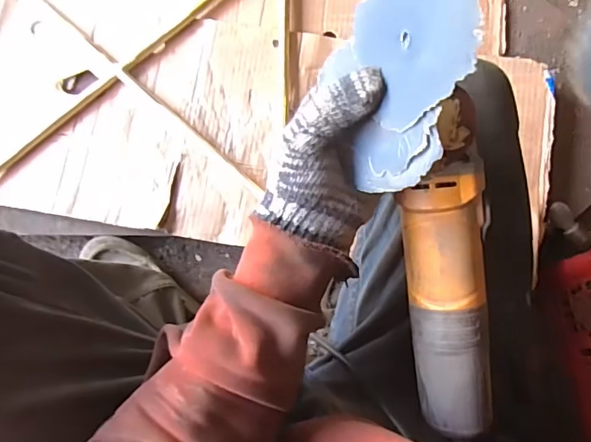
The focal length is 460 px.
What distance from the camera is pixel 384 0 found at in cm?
26.2

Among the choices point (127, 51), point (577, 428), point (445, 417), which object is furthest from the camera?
point (127, 51)

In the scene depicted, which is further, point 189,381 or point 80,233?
point 80,233

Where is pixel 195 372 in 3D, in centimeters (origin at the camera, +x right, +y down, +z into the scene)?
(-6.6, 9.9, 30.7)

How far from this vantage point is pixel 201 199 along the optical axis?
2.155ft

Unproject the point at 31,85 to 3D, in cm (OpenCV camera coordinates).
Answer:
(-39.2, -20.2, 65.6)

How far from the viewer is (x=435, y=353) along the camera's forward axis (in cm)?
36.6

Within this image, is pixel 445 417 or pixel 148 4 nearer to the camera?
pixel 445 417

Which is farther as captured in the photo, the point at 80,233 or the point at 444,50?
the point at 80,233

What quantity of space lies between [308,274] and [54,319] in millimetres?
187

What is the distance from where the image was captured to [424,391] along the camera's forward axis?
14.83 inches

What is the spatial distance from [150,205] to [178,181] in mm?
52

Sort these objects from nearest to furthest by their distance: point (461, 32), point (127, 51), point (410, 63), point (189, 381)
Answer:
point (461, 32) < point (410, 63) < point (189, 381) < point (127, 51)

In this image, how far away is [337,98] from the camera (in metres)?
0.283

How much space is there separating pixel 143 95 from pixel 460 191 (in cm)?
50.1

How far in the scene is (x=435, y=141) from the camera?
0.850ft

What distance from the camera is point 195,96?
2.192ft

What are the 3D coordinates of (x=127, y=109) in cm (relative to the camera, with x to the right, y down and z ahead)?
(-24.9, -16.6, 66.2)

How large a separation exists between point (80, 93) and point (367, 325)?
0.536 metres

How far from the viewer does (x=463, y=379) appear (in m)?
0.359

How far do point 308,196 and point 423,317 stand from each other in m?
0.140

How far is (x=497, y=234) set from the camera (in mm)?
404

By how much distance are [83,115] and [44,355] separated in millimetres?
442
